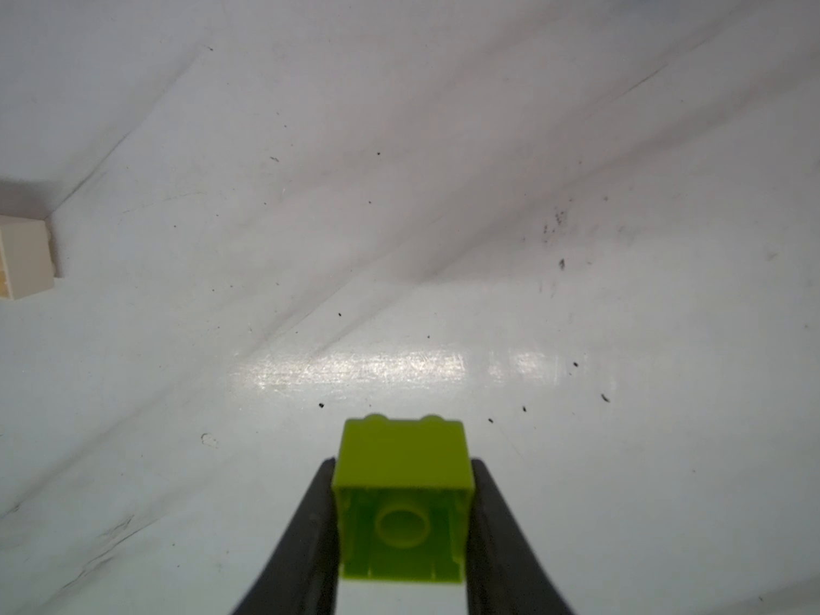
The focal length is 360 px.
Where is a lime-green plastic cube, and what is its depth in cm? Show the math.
Location: (402, 476)
Edges: (334, 495), (471, 500)
Span in pixels = √((471 - 334)² + (500 - 495)²) = 137 px
Real span ≈ 3.1 cm
Depth = focal length × real span / span in pixels = 360 × 3.1 / 137 = 8.1 cm
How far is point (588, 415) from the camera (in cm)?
17.2
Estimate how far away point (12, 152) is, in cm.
16.8
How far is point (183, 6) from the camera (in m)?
0.145
